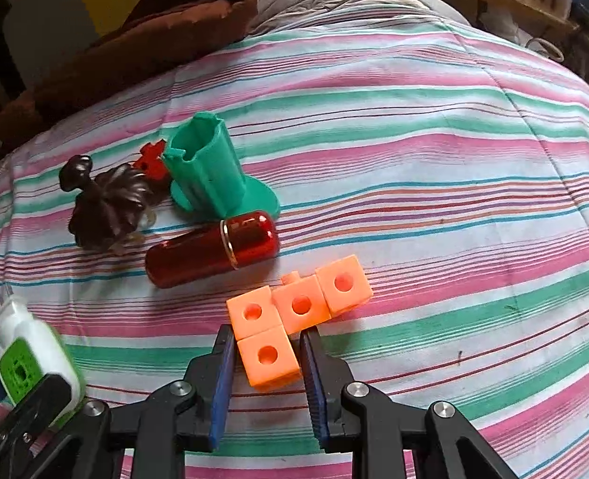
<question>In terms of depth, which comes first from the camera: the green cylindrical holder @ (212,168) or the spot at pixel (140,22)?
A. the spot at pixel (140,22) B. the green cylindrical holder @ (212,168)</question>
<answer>B</answer>
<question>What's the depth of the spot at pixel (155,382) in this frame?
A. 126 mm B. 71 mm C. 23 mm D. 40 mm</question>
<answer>A</answer>
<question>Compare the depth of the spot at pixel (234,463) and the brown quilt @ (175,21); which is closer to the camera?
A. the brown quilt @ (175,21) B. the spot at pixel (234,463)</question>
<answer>B</answer>
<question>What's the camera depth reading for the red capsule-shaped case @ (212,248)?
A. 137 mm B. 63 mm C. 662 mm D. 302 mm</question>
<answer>A</answer>
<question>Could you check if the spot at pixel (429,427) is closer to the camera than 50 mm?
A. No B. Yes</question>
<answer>A</answer>
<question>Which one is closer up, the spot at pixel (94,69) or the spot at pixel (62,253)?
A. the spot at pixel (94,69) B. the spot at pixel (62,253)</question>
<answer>B</answer>
